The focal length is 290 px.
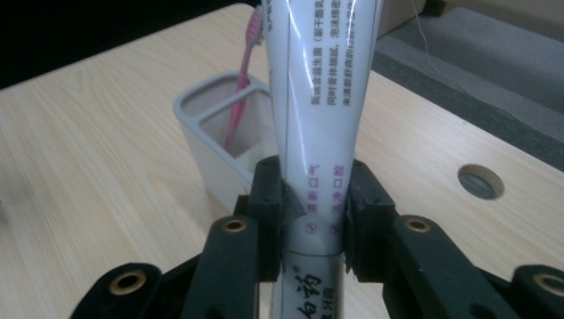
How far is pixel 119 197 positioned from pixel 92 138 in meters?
0.105

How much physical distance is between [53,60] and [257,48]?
0.361 m

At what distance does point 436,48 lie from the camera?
1690 millimetres

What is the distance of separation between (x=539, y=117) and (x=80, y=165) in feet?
5.793

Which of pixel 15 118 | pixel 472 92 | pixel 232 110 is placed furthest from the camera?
pixel 472 92

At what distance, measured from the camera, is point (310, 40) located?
0.073 m

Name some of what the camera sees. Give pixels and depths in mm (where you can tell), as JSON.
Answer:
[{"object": "white toothpaste tube", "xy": [318, 105], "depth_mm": 77}, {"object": "light grey holder", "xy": [220, 142]}, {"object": "pink toothbrush", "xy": [241, 80], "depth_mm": 260}]

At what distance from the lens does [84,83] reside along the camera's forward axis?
16.97 inches

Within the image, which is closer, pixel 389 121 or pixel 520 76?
pixel 389 121

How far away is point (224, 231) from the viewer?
67mm

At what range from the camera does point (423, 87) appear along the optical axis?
1.475 m

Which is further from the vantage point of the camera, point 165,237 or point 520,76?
point 520,76

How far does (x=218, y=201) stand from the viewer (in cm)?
31.0

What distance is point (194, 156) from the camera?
267 millimetres

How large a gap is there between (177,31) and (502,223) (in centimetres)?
56.7

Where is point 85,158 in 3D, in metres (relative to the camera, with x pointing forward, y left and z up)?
(0.344, 0.234, 0.000)

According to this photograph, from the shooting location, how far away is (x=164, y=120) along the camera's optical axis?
384mm

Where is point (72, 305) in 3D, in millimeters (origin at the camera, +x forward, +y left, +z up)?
(248, 181, -126)
